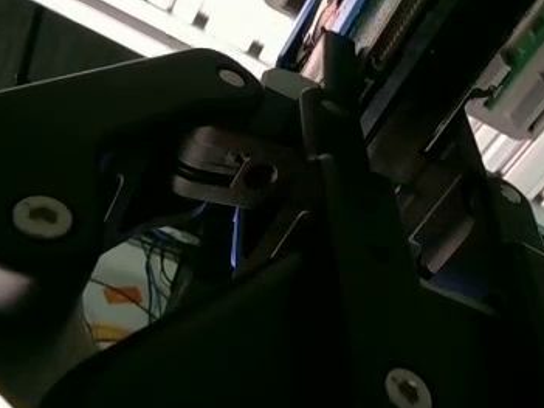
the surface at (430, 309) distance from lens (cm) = 9
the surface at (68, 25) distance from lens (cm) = 129
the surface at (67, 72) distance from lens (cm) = 135
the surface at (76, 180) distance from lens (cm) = 8
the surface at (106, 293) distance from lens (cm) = 154
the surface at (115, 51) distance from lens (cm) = 131
